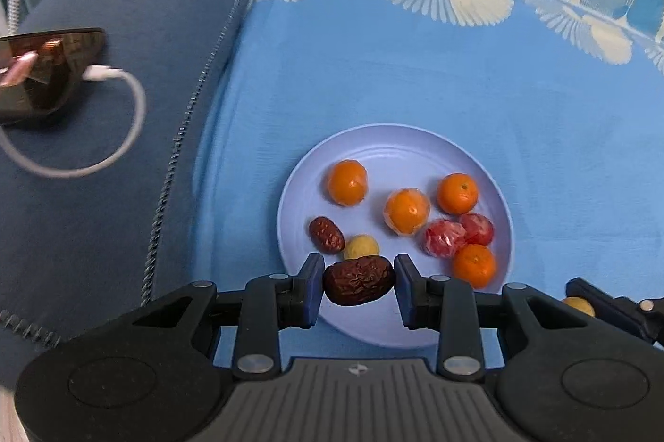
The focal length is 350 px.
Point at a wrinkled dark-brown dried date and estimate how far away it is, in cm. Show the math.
Location: (365, 279)
Edge pixels: (354, 259), (364, 303)
Apparent size = √((364 - 354)² + (303 - 259)²) = 45 px
Actual size ≈ 1.8 cm
Distance from the camera = focal length × actual size / apparent size = 350 × 1.8 / 45 = 14.0 cm
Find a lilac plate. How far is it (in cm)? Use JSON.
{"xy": [399, 156], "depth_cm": 33.0}
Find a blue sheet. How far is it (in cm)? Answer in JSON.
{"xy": [621, 177], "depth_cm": 36.7}
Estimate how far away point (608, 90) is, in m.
0.452
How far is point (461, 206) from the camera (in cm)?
29.7
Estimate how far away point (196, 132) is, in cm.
30.2
